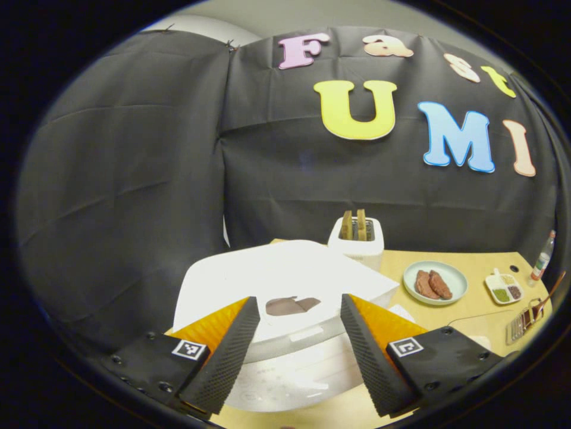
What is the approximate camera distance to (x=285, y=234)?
2.983 ft

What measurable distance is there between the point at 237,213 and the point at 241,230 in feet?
0.379

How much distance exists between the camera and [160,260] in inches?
27.49

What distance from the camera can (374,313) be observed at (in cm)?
10.4

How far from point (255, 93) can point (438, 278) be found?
1.176 m

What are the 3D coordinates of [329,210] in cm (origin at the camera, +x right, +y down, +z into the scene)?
(18.4, -2.2, 78.6)

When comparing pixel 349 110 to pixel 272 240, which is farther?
pixel 272 240

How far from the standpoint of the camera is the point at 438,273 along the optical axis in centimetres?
41.7

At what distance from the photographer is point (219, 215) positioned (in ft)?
3.271

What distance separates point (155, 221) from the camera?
680mm

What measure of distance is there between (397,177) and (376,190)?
0.103 metres

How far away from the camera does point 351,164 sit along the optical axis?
2.275 ft

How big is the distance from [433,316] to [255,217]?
875 millimetres

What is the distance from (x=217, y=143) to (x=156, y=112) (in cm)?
41.1

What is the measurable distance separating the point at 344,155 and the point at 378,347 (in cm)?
74.1

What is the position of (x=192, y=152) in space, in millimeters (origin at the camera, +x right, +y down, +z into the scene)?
(-457, -342, 804)

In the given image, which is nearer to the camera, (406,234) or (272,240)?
(406,234)

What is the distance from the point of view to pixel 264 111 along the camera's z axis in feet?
2.609

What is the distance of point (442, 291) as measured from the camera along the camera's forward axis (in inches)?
13.30

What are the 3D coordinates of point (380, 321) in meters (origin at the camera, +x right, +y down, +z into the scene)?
(0.059, 0.077, 0.091)

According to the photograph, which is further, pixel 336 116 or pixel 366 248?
pixel 336 116

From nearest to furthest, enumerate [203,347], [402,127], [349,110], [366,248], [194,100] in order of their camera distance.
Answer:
[203,347] < [366,248] < [402,127] < [349,110] < [194,100]

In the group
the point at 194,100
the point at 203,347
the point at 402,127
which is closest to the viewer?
the point at 203,347
